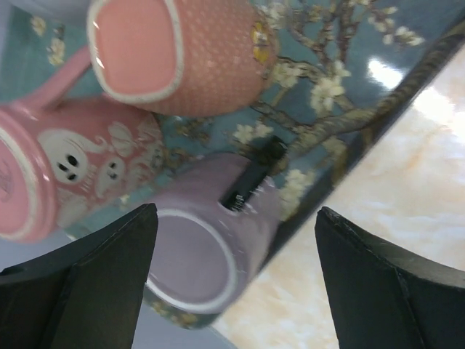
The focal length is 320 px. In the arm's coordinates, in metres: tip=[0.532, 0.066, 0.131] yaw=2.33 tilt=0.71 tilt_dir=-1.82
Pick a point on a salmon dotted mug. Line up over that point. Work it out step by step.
Salmon dotted mug: pixel (203, 58)
Going straight down, the gripper lands at: (262, 189)
Gap right in the picture ≈ -0.018 m
Gap up in the picture ≈ 0.071 m
Picture right, in the arm's axes = (cos(yaw), sin(yaw)) = (cos(2.33), sin(2.33)) = (-0.688, 0.725)
Picture up, in the arm's axes = (-sin(yaw), cos(yaw)) = (-0.725, -0.688)
Move = gap right × picture right + gap up × picture up = -0.018 × (-0.688, 0.725) + 0.071 × (-0.725, -0.688) = (-0.039, -0.062) m
Goal = tip + move = (0.532, 0.066) + (-0.039, -0.062) = (0.493, 0.004) m
Distance to move = √((-0.039)² + (-0.062)²) = 0.073 m
Lined up before the move (within 0.02 m)? 0.073 ≥ 0.02, so no
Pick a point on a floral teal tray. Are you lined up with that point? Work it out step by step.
Floral teal tray: pixel (334, 43)
Going straight down, the gripper lands at: (262, 189)
Gap right in the picture ≈ 0.025 m
Gap up in the picture ≈ 0.085 m
Picture right, in the arm's axes = (cos(yaw), sin(yaw)) = (cos(2.33), sin(2.33)) = (-0.688, 0.725)
Picture up, in the arm's axes = (-sin(yaw), cos(yaw)) = (-0.725, -0.688)
Move = gap right × picture right + gap up × picture up = 0.025 × (-0.688, 0.725) + 0.085 × (-0.725, -0.688) = (-0.079, -0.040) m
Goal = tip + move = (0.532, 0.066) + (-0.079, -0.040) = (0.453, 0.026) m
Distance to move = √((-0.079)² + (-0.040)²) = 0.089 m
Lined up (within 0.02 m)? 0.089 ≥ 0.02, so no
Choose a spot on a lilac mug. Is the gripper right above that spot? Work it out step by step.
Lilac mug: pixel (211, 233)
Going straight down, the gripper lands at: (262, 189)
Gap right in the picture ≈ -0.019 m
Gap up in the picture ≈ -0.019 m
Picture right, in the arm's axes = (cos(yaw), sin(yaw)) = (cos(2.33), sin(2.33)) = (-0.688, 0.725)
Picture up, in the arm's axes = (-sin(yaw), cos(yaw)) = (-0.725, -0.688)
Move = gap right × picture right + gap up × picture up = -0.019 × (-0.688, 0.725) + (-0.019) × (-0.725, -0.688) = (0.027, -0.001) m
Goal = tip + move = (0.532, 0.066) + (0.027, -0.001) = (0.559, 0.065) m
Distance to move = √(0.027² + (-0.001)²) = 0.027 m
Lined up (within 0.02 m)? 0.027 ≥ 0.02, so no
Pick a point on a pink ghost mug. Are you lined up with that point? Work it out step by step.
Pink ghost mug: pixel (65, 171)
Going straight down, the gripper lands at: (262, 189)
Gap right in the picture ≈ -0.101 m
Gap up in the picture ≈ 0.012 m
Picture right, in the arm's axes = (cos(yaw), sin(yaw)) = (cos(2.33), sin(2.33)) = (-0.688, 0.725)
Picture up, in the arm's axes = (-sin(yaw), cos(yaw)) = (-0.725, -0.688)
Move = gap right × picture right + gap up × picture up = -0.101 × (-0.688, 0.725) + 0.012 × (-0.725, -0.688) = (0.061, -0.081) m
Goal = tip + move = (0.532, 0.066) + (0.061, -0.081) = (0.593, -0.015) m
Distance to move = √(0.061² + (-0.081)²) = 0.101 m
Lined up (within 0.02 m)? 0.101 ≥ 0.02, so no
